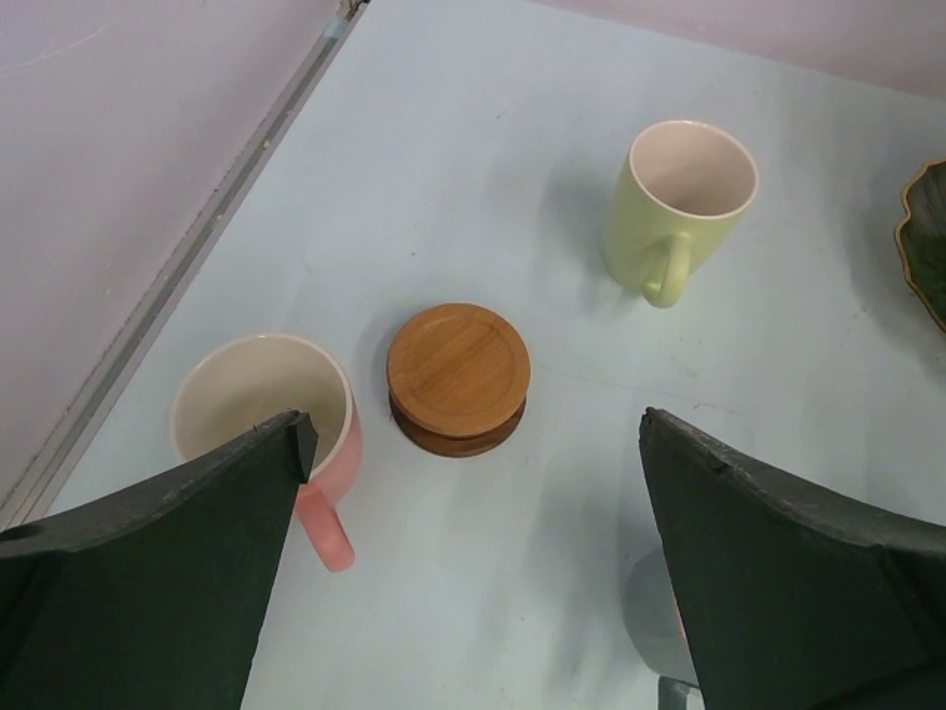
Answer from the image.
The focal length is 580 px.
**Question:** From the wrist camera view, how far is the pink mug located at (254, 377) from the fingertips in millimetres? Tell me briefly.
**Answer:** 190 mm.

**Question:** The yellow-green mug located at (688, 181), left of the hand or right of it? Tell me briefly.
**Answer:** Right, that's it.

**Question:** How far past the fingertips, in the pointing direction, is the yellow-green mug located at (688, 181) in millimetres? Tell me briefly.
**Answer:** 266 mm more.

